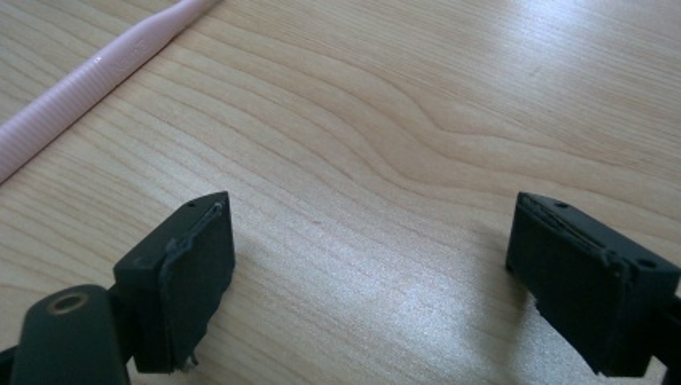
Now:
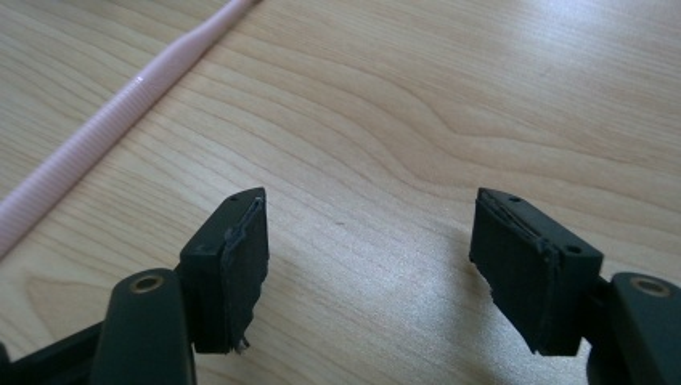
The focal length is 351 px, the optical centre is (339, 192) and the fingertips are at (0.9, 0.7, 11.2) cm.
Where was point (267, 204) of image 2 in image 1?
[234, 203]
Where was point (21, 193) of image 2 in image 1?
out of view
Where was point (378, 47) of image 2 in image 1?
[362, 39]
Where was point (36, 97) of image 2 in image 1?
out of view
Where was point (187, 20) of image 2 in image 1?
[158, 2]
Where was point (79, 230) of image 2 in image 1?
[15, 224]
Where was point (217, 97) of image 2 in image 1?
[187, 83]
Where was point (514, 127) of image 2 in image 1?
[503, 126]
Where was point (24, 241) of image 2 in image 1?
out of view
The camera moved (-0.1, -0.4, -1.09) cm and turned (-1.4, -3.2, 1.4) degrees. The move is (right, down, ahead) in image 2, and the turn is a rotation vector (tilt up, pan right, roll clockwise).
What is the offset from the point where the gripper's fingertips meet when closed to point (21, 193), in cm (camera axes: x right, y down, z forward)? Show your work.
Match in image 1: out of view, so can't triangulate
Depth ≈ 12.7 cm
Right of the camera ≈ -11.7 cm
Down from the camera ≈ 0.0 cm
From the fingertips = (right, down, depth) - fingertips = (-11.7, 0.0, 12.7) - (0.9, 0.7, 11.2) = (-12.6, -0.7, 1.5) cm
Would the fingertips close on that exact spot? no
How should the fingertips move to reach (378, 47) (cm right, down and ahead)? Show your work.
Match in image 1: (362, 39)
Lens distortion: small
Corrected for the turn = (362, 39) rotated by (1.4, 3.2, -1.4) degrees = (378, 27)
Disparity in y = 27 - 47 = -20 px
Pixels from centre = 27 - 192 = -165 px
Depth = (focal length · move down - pixels from centre · move ahead) / disparity = (351 · (-0.4) - (-165) · (-1.09)) / (-20) = (-140.4 - 179.85) / (-20) = -320.25 / (-20) = 16.0 cm
Right of the camera = (x - centre x) · depth / focal length = (378 - 339) · 16.0 / 351 = 1.8 cm
Down from the camera = (y - centre y) · depth / focal length = (47 - 192) · 16.0 / 351 = -6.6 cm
From the fingertips = (right, down, depth) - fingertips = (1.8, -6.6, 16.0) - (0.9, 0.7, 11.2) = (0.9, -7.3, 4.8) cm
Would the fingertips close on that exact spot? no
